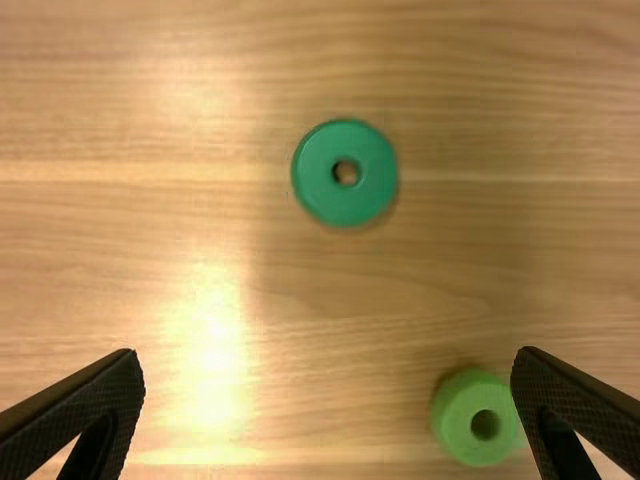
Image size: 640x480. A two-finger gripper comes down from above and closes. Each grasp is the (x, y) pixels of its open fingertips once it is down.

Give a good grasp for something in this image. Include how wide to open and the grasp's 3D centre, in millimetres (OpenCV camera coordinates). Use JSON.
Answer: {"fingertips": [[287, 127], [394, 221]], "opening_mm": 79, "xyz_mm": [10, -35, 218]}

